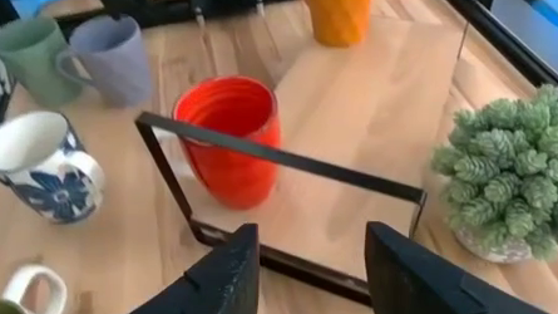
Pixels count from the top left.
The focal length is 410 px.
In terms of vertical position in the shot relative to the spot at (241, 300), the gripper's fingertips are further up.
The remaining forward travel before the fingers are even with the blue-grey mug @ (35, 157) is 0.285 metres.
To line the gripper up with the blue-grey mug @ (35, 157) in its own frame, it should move 0.251 metres left and 0.075 metres down.
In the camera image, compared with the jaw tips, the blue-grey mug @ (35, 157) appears higher.
